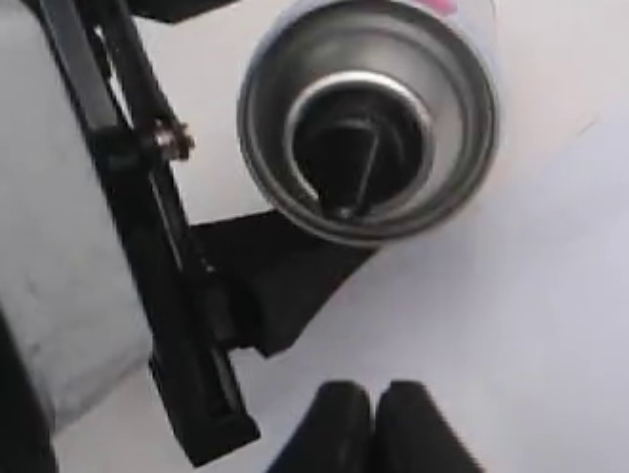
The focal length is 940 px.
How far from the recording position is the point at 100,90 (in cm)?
20.8

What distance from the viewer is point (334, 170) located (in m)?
0.207

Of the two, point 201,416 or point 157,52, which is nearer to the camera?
point 201,416

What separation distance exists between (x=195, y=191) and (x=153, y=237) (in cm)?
23.7

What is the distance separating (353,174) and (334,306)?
17.5cm

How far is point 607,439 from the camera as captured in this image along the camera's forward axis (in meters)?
0.292

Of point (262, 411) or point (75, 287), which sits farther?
point (262, 411)

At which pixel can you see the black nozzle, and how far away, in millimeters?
(357, 155), 205 millimeters

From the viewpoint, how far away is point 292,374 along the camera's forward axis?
1.206 ft

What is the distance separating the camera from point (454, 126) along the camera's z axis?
0.209 meters

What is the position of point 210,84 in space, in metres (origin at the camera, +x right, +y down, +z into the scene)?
(-0.054, -0.079, 0.496)

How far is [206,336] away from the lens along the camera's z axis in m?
0.247

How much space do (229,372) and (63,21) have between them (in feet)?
0.338

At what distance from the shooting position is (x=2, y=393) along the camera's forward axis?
15.4cm

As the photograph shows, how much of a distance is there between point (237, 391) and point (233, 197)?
7.38 inches

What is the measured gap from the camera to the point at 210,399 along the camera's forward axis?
257 millimetres

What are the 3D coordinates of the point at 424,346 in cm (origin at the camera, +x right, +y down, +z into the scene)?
(4.0, 4.0, 34.3)

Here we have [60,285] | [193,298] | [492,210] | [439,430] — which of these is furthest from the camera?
[492,210]
